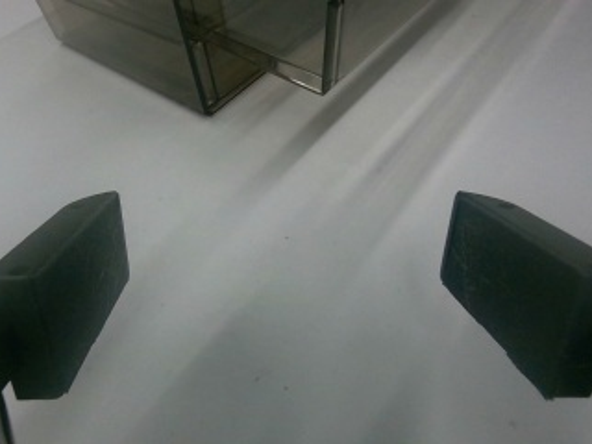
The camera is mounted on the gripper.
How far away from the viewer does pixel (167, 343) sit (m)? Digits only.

0.118

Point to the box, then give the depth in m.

(208, 45), 0.155 m

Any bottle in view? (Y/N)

N

